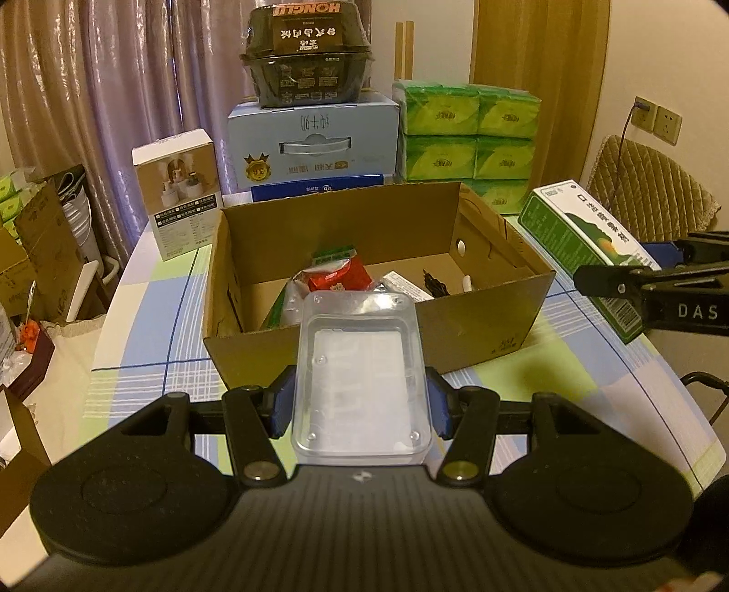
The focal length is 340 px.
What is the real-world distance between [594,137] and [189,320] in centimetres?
117.8

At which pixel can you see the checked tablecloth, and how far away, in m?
(151, 327), 0.406 m

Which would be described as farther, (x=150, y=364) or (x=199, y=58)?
(x=199, y=58)

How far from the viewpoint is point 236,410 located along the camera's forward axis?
85mm

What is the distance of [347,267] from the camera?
0.359m

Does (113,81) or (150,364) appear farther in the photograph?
(113,81)

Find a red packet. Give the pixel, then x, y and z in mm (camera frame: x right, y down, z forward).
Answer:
(336,276), at (-27, -14, 361)

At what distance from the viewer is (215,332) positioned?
26.0cm

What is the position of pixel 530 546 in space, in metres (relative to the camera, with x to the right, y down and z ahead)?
(0.027, 0.041, 0.037)

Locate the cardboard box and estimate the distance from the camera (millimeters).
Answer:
(479, 327), 324 millimeters

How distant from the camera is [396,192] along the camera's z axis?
1.430ft

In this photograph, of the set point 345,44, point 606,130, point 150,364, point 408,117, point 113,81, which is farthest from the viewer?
point 113,81

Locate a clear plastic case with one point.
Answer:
(361, 378)

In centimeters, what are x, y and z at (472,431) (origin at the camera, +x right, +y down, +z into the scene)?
(2.7, 3.5, 7.6)

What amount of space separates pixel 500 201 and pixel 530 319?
0.349 meters

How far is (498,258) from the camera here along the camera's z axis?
15.92 inches

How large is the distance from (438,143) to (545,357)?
0.376 meters

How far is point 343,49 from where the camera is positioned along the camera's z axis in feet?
1.331

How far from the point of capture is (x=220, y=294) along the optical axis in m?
0.304

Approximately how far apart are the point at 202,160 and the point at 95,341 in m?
0.628

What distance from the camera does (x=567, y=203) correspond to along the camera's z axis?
0.190 metres
